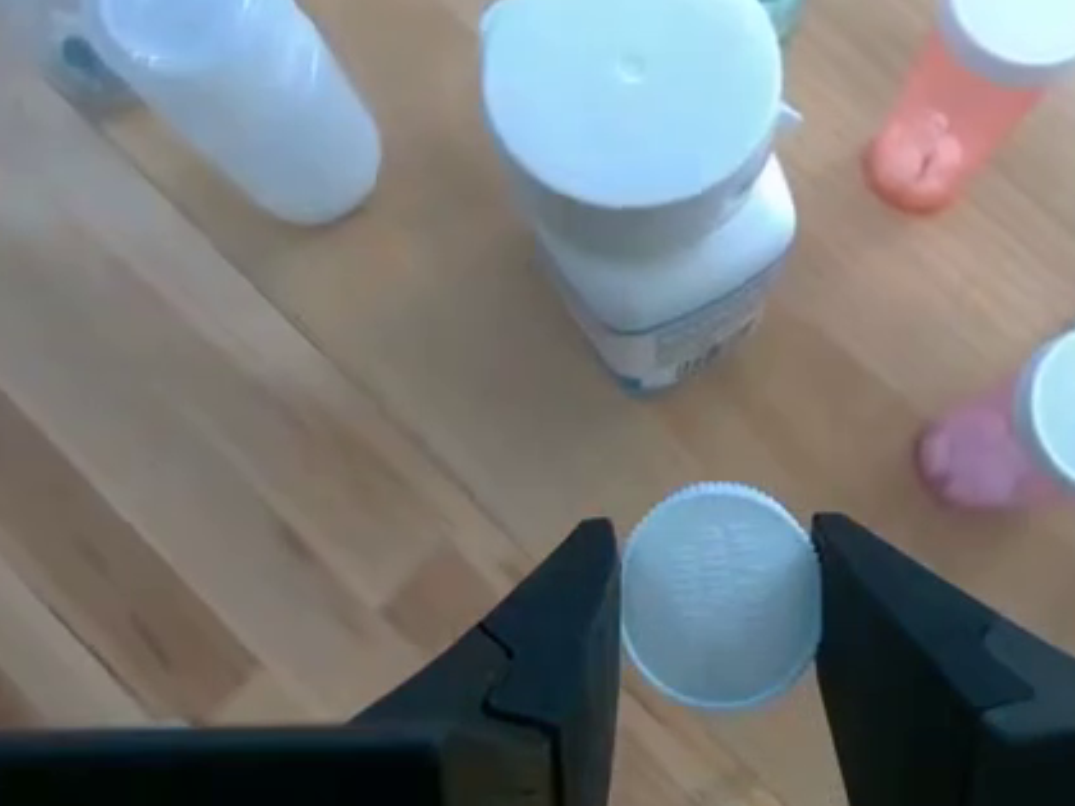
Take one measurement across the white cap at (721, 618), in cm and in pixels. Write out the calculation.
Physical span ≈ 2.6 cm
Edges: (721, 484), (721, 707)
Span in pixels = 707 - 484 = 223 px
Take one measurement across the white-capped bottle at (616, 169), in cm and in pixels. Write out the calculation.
Physical span ≈ 3.7 cm
Edges: (521, 205), (785, 106)
Span in pixels = √((785 - 521)² + (205 - 106)²) = 282 px
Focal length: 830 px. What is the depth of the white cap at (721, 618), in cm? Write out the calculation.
Distance = focal length · physical span / span in pixels = 830 · 2.6 / 223 = 9.7 cm
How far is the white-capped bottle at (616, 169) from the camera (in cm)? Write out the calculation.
Distance = focal length · physical span / span in pixels = 830 · 3.7 / 282 = 10.9 cm
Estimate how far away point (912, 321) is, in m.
0.184
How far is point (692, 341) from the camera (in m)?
0.150
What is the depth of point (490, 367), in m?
0.184
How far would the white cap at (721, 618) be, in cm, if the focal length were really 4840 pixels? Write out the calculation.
Distance = focal length · physical span / span in pixels = 4840 · 2.6 / 223 = 56.4 cm
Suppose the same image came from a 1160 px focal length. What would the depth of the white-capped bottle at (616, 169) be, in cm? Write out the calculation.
Distance = focal length · physical span / span in pixels = 1160 · 3.7 / 282 = 15.2 cm
